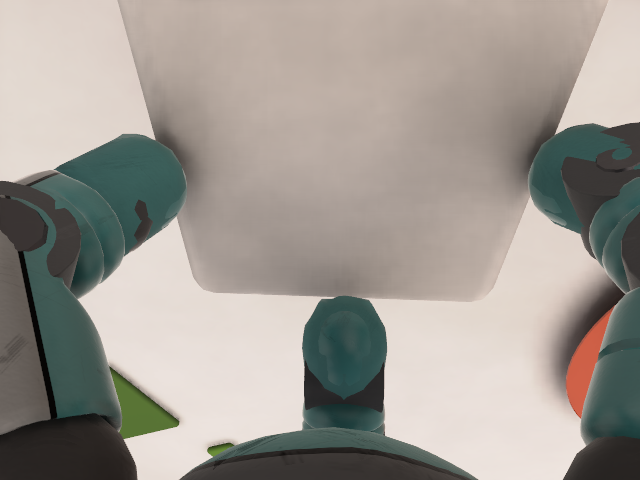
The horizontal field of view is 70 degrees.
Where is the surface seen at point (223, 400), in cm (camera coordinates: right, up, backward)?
(-10.3, -17.2, -48.8)

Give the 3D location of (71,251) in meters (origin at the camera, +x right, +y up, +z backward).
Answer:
(-0.040, -0.002, -0.073)

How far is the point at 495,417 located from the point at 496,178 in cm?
44.4

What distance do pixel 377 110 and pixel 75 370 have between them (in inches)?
3.05

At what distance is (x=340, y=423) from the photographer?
0.387 feet

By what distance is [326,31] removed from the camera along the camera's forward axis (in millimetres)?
92

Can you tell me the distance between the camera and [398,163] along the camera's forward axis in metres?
0.112

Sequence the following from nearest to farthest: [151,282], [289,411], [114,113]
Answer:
[114,113], [151,282], [289,411]

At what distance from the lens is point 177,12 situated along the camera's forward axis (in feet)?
0.297

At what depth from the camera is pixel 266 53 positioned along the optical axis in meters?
0.095

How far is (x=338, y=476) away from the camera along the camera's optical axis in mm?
30

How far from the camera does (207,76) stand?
9.9 cm

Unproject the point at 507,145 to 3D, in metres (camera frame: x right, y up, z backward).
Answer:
(0.044, 0.022, -0.107)

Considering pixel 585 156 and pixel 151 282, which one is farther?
pixel 151 282

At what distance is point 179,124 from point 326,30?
0.133 ft

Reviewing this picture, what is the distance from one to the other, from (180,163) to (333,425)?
7.8cm

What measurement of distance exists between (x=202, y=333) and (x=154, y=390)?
0.120 metres

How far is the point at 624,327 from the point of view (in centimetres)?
6.4

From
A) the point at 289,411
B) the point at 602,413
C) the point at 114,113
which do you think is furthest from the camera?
the point at 289,411

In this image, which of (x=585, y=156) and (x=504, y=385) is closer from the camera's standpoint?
(x=585, y=156)

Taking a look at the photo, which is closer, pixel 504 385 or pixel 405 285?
pixel 405 285

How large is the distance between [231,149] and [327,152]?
23mm

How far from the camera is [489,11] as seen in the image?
88mm
